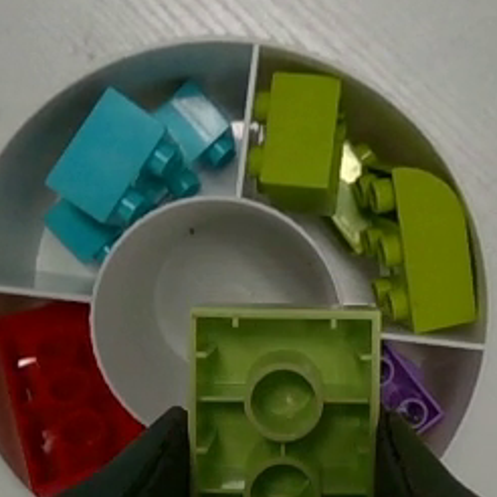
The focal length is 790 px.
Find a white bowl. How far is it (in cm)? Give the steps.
Location: (205, 251)
Opposite edges: (96, 354), (295, 224)
Size in the image = sqrt((295 - 96)**2 + (354 - 224)**2) = 238 px
Actual size ~ 5.7 cm
Distance from the camera = focal length * actual size / size in the image = 790 * 5.7 / 238 = 18.9 cm
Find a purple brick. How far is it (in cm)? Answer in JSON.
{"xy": [407, 396], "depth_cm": 23.9}
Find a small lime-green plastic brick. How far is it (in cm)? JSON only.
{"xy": [285, 376], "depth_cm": 13.7}
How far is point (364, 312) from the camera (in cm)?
13.8
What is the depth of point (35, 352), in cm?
22.7
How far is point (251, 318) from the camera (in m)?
0.138
